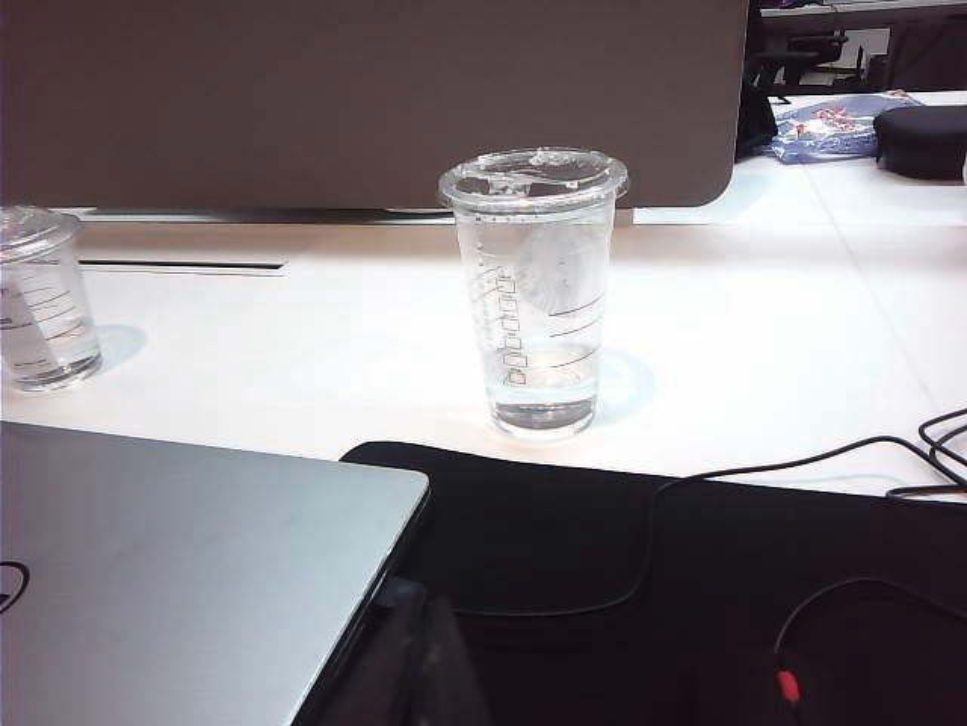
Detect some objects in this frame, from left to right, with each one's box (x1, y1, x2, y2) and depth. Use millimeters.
- silver laptop: [0, 424, 428, 726], 286 mm
- clear plastic cup: [0, 206, 101, 390], 477 mm
- computer monitor: [2, 0, 746, 209], 764 mm
- black desk mat: [343, 442, 967, 726], 298 mm
- clear plastic cup: [440, 147, 629, 439], 325 mm
- clear plastic bag: [769, 91, 920, 163], 942 mm
- black cable: [772, 576, 967, 726], 227 mm
- black case: [873, 106, 967, 180], 783 mm
- black cable: [885, 408, 967, 504], 366 mm

